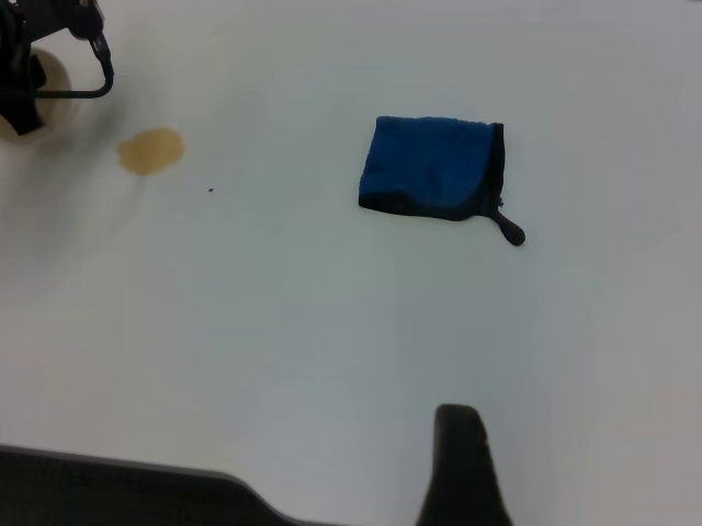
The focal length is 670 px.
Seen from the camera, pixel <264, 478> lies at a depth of 46 cm.
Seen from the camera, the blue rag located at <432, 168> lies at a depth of 60 cm.
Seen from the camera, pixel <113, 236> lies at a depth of 57 cm.
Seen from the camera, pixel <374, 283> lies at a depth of 55 cm.
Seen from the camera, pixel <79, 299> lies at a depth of 54 cm.
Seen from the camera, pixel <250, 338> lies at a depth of 52 cm.
